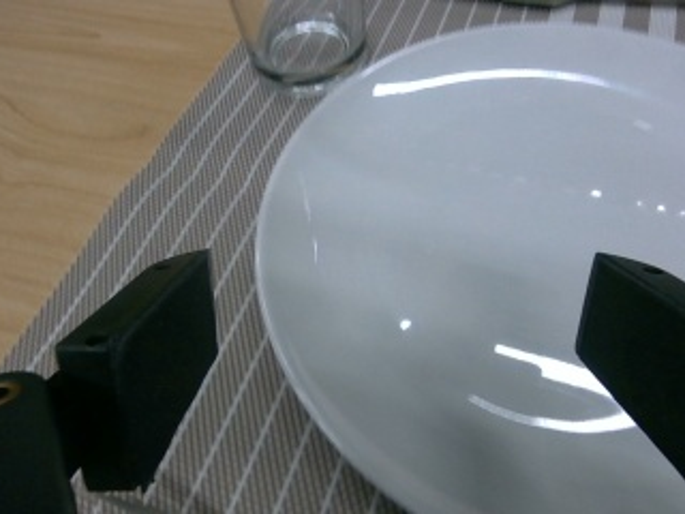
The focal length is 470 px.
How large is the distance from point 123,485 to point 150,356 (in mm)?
19

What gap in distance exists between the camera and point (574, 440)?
0.130m

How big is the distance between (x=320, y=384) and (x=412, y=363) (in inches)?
1.24

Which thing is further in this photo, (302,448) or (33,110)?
(33,110)

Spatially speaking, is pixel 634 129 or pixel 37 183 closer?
pixel 634 129

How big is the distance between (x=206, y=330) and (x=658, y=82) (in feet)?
0.642

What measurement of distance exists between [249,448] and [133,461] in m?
0.081

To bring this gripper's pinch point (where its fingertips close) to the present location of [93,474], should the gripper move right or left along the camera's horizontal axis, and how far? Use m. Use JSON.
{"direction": "left", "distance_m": 0.048}

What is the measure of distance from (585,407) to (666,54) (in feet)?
0.481

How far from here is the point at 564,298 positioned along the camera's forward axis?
152 mm

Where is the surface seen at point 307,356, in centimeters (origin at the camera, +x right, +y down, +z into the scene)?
(-1.0, 3.0, 13.8)

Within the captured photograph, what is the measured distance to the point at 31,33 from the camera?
0.912 feet

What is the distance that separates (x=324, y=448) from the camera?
0.463ft

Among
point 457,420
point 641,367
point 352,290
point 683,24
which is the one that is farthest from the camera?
point 683,24

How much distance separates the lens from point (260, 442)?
14.4 centimetres

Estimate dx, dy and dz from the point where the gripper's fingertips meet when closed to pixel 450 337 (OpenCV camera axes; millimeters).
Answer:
(24, 20, 38)

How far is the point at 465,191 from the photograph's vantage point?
0.177 meters

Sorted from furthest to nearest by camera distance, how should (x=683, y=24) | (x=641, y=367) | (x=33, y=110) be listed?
(x=33, y=110) → (x=683, y=24) → (x=641, y=367)

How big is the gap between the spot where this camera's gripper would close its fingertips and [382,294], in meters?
0.048

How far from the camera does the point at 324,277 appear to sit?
0.524ft

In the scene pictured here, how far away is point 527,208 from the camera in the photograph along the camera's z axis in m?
0.171

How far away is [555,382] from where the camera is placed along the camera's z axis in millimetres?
139

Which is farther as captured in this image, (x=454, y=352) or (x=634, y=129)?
(x=634, y=129)

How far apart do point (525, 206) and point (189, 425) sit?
0.139 metres

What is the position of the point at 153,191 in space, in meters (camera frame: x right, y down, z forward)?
(-0.081, -0.028, 0.201)

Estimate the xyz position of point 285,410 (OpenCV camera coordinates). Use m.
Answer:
(-0.018, 0.049, 0.148)

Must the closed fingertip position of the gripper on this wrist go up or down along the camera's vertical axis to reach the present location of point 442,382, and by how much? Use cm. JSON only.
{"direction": "down", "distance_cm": 3.2}
